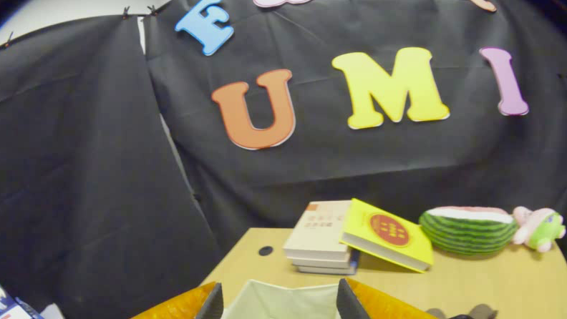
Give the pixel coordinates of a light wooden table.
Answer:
(500, 294)

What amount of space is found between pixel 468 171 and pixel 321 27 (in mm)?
764

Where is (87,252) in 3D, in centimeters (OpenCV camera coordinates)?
(-75.4, 36.4, 59.1)

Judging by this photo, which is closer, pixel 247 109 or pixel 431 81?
pixel 431 81

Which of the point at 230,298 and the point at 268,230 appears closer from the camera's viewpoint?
the point at 230,298

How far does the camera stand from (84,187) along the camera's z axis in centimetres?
63.9

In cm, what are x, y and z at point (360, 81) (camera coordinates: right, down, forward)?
(25.2, -30.8, 71.8)

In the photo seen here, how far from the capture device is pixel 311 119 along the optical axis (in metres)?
0.813

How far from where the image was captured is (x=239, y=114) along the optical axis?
0.901 metres

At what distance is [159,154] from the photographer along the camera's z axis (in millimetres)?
952

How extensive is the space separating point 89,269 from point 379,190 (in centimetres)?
116.7

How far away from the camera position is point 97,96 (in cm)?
70.7

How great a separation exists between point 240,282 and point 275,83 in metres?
0.776

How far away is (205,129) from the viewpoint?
0.965 m

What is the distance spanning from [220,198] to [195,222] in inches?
7.70

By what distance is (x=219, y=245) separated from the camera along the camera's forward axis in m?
1.145

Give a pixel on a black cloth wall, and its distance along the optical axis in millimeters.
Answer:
[83,167], 646 millimeters

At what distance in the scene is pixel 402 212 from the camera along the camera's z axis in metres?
0.769

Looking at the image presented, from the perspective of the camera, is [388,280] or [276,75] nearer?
[388,280]
